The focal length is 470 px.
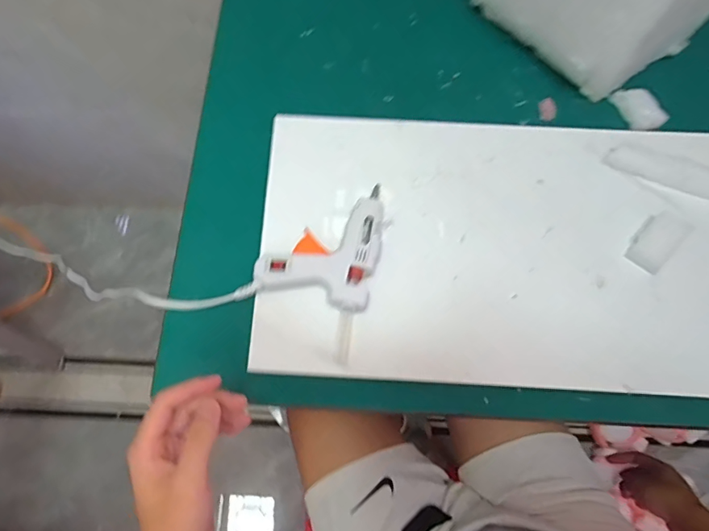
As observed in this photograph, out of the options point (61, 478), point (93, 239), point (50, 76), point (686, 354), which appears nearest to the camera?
point (686, 354)

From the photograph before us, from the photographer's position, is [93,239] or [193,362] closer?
[193,362]

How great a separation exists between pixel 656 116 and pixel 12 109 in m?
1.238

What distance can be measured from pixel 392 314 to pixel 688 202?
34.3cm

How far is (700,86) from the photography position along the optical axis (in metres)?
0.628

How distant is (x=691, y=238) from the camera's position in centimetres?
52.3

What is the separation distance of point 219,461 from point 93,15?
993mm

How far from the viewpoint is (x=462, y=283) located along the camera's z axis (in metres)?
0.476

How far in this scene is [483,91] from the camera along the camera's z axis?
23.57 inches

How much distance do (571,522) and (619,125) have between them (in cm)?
45.4

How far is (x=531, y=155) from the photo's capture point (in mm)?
545

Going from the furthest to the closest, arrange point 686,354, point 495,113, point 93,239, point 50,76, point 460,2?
point 93,239, point 50,76, point 460,2, point 495,113, point 686,354

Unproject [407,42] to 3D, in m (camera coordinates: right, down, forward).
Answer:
(0.067, -0.294, 0.627)

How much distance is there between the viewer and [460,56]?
2.014ft

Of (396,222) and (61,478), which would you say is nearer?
(396,222)

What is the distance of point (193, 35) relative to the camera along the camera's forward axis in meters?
0.782

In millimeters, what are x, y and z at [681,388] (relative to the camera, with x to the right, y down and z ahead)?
(293, 112, 455)

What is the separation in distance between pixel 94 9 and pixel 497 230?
2.418 ft

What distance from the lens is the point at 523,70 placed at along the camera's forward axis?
61.0 centimetres

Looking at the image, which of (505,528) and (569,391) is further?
(505,528)

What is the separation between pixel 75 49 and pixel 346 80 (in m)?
0.549

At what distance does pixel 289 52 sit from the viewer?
0.620 meters

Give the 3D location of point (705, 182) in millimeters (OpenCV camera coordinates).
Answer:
(369, -88, 539)
